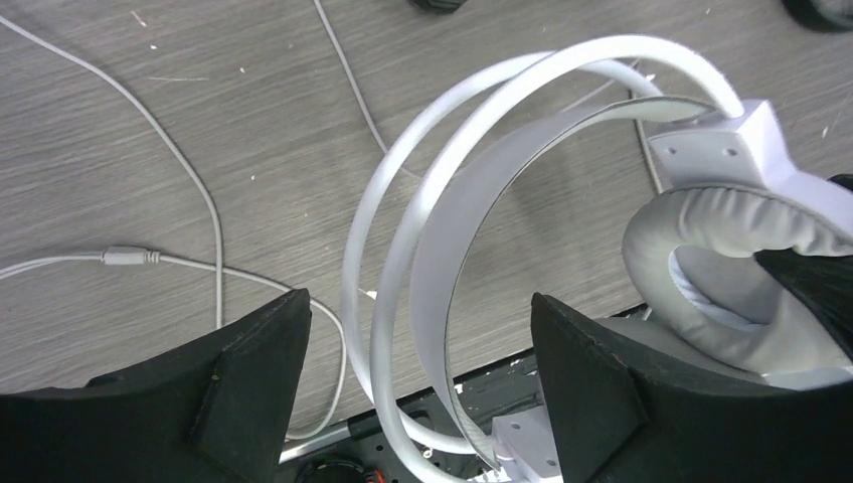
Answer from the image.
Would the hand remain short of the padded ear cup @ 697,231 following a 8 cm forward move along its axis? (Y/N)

N

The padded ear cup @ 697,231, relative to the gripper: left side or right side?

The padded ear cup @ 697,231? right.

